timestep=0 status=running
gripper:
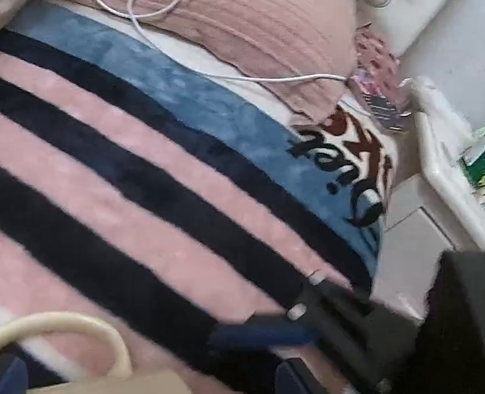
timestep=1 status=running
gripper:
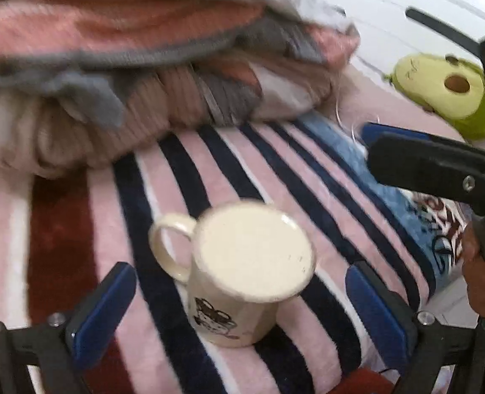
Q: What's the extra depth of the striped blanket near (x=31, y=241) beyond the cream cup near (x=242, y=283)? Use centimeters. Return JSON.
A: {"answer_cm": 5.0}
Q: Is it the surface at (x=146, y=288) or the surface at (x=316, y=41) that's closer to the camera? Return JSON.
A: {"answer": "surface at (x=146, y=288)"}
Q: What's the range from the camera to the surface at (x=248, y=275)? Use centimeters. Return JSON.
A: {"answer_cm": 14.0}
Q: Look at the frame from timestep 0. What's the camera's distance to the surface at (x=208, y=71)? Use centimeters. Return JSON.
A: {"answer_cm": 32.8}
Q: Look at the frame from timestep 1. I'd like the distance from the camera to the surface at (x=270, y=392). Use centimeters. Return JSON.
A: {"answer_cm": 16.2}
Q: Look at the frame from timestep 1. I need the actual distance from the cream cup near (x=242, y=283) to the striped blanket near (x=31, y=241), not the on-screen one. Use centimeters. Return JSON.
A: {"answer_cm": 20.9}
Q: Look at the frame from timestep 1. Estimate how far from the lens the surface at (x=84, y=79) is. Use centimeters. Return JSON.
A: {"answer_cm": 18.9}
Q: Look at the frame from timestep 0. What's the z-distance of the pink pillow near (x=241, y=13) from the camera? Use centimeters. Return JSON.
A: {"answer_cm": 32.0}
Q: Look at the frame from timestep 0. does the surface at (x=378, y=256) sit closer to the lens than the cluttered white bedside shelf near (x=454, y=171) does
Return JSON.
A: {"answer": true}
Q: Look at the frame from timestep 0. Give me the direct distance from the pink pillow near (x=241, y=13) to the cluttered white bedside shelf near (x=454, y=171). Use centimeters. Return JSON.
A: {"answer_cm": 44.4}
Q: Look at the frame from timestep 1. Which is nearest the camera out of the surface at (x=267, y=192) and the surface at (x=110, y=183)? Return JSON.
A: {"answer": "surface at (x=110, y=183)"}
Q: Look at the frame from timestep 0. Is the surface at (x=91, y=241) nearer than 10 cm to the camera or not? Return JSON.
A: {"answer": false}
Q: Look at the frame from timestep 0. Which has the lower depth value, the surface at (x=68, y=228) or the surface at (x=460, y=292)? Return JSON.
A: {"answer": "surface at (x=460, y=292)"}
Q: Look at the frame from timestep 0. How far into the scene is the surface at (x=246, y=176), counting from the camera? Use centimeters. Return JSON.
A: {"answer_cm": 27.2}
